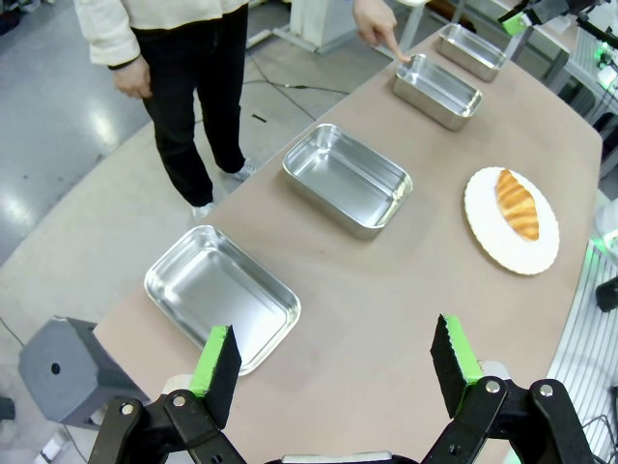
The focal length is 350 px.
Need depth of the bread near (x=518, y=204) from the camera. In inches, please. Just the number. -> 21.7
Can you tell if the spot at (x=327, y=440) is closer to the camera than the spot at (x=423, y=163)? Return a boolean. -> True
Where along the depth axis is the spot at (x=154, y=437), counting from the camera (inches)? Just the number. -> 3.5
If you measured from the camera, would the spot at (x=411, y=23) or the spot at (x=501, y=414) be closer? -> spot at (x=501, y=414)
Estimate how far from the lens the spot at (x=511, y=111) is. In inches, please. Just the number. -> 28.6
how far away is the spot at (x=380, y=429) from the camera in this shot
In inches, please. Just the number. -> 16.4
